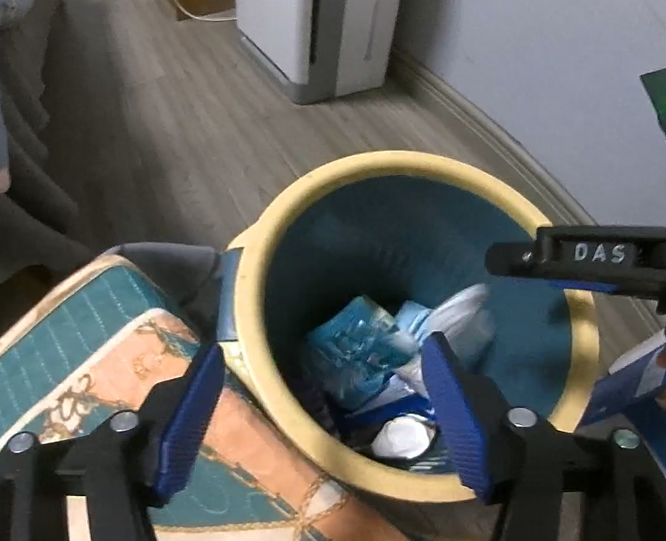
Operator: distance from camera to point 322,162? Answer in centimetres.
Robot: 66.7 cm.
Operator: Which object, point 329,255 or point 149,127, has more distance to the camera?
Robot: Point 149,127.
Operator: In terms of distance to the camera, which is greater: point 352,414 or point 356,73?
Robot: Point 356,73.
